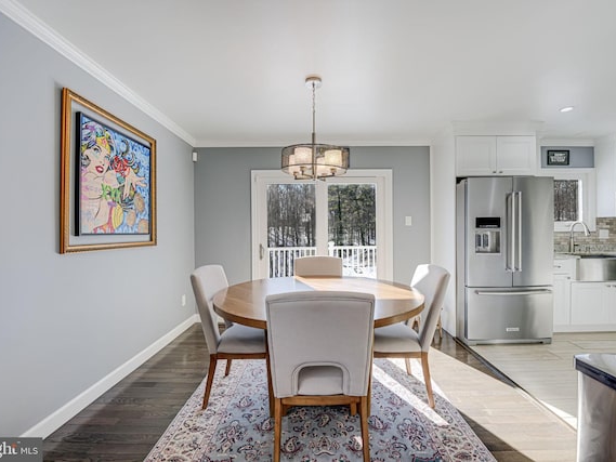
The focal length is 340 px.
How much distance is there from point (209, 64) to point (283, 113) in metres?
1.05

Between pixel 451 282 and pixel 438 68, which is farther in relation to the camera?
pixel 451 282

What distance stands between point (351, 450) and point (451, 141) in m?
3.19

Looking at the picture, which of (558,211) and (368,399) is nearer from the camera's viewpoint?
(368,399)

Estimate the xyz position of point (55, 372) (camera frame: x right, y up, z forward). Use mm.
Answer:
(-1489, -838, 2047)

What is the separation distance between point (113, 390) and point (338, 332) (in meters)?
1.99

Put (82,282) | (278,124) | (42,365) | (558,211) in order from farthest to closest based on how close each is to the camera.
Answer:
(558,211), (278,124), (82,282), (42,365)

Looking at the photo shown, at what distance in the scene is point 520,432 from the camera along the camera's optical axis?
199 centimetres

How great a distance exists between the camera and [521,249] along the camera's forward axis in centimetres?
345

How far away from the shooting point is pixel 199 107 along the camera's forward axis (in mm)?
3202

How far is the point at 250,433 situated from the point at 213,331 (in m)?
0.63

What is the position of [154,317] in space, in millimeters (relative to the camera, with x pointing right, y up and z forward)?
(-1474, -831, 3311)

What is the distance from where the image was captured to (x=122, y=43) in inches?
83.3

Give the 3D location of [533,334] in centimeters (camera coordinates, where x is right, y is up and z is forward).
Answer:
(234, -108, 351)

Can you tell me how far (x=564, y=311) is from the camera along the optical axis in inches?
149

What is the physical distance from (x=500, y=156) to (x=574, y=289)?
1714mm

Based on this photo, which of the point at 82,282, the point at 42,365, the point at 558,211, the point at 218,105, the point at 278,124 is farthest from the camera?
the point at 558,211

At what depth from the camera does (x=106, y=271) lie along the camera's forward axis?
2567mm

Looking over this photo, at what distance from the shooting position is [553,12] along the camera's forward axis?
69.7 inches

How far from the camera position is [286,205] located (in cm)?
446

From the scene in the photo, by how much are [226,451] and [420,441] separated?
1.07 metres

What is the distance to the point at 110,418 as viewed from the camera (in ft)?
7.13

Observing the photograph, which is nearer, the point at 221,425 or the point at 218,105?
the point at 221,425
